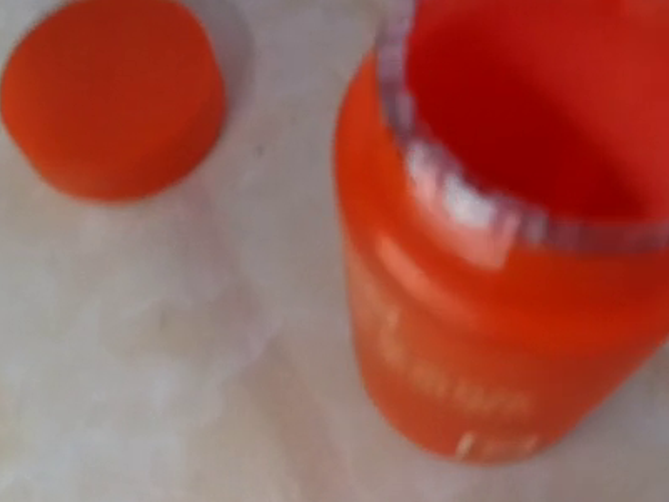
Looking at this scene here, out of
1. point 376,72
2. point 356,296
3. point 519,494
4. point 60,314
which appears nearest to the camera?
point 376,72

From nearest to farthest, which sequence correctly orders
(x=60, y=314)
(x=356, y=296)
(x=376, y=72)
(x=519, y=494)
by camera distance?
(x=376, y=72) → (x=356, y=296) → (x=519, y=494) → (x=60, y=314)

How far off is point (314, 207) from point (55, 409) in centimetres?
7.3

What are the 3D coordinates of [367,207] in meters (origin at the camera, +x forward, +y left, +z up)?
(0.094, -0.004, 0.005)

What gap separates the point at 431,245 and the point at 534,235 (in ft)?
0.04

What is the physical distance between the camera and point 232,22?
0.22 metres

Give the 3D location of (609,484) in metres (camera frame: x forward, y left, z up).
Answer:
(0.166, -0.056, -0.048)

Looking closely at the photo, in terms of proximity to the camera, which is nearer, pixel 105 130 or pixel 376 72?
pixel 376 72

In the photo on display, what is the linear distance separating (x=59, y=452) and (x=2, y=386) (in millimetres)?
21

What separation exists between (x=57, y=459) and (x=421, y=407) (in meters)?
0.09

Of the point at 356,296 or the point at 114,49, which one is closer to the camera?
the point at 356,296

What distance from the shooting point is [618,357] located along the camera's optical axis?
0.10 meters

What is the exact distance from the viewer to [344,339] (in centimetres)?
18.1

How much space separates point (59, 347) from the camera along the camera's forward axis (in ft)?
0.60

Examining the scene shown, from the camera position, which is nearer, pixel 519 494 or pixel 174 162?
pixel 519 494

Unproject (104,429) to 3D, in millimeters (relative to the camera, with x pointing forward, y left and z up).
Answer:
(176, 49, -38)

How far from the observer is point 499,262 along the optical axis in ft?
0.27

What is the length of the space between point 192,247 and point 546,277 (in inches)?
4.75

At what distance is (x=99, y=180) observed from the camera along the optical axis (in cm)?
18.5

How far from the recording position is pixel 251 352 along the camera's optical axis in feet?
0.59

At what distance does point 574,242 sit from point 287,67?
0.471 ft

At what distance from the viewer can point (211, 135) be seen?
0.645 ft

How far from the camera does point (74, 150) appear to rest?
7.18 inches
